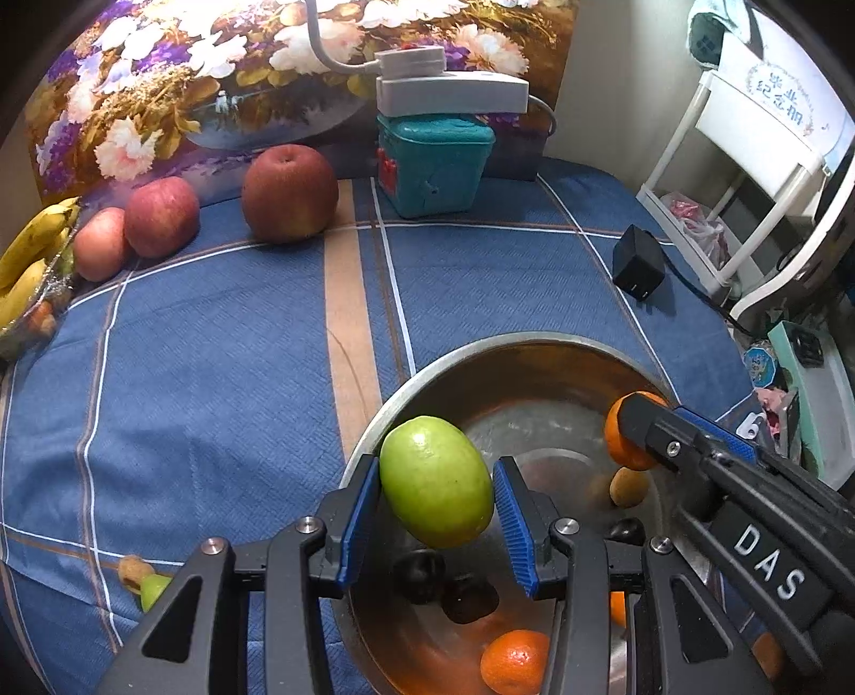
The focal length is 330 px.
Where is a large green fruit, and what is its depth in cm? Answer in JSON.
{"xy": [434, 479], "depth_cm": 9.8}
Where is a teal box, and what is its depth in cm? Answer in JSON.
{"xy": [432, 160], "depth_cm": 19.9}
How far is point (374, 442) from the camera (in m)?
0.134
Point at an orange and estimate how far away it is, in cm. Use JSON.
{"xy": [624, 452], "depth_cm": 12.2}
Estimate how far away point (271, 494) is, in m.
0.142
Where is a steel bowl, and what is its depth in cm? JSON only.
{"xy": [529, 396], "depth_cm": 18.5}
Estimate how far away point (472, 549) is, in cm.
15.0
